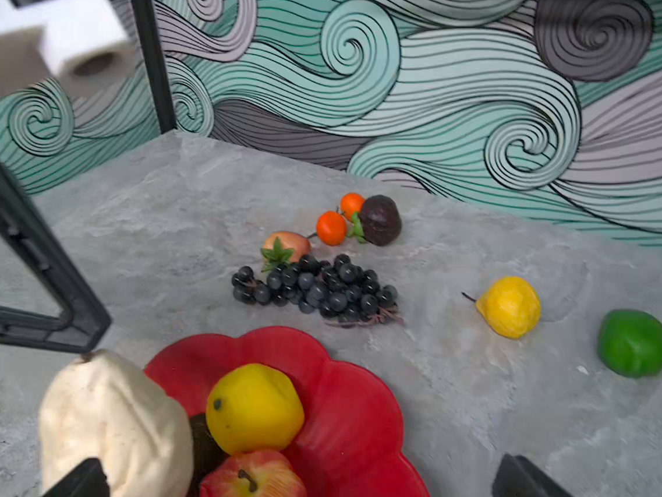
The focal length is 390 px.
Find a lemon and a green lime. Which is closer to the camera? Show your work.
Lemon: at (255, 411), depth ≈ 26.6 cm
Green lime: at (635, 342), depth ≈ 35.2 cm
Compare the depths: 26.6 < 35.2
Closer: lemon
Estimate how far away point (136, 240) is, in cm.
56.0
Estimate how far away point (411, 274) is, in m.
0.49
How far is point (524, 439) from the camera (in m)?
0.33
